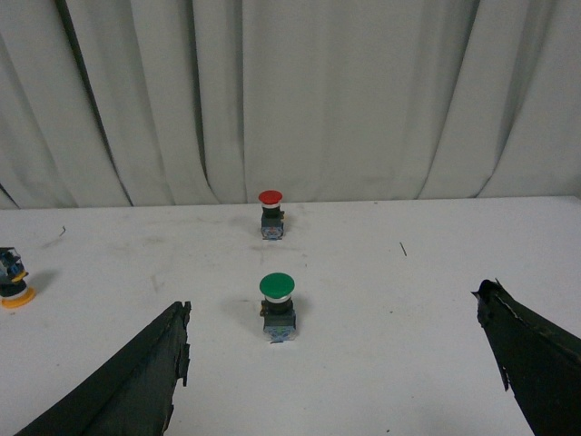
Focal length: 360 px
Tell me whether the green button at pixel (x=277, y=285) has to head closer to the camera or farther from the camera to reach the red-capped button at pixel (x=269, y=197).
Farther
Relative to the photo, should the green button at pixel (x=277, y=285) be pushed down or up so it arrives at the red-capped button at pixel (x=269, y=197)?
Up
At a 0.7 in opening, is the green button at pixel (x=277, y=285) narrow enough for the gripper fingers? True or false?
False
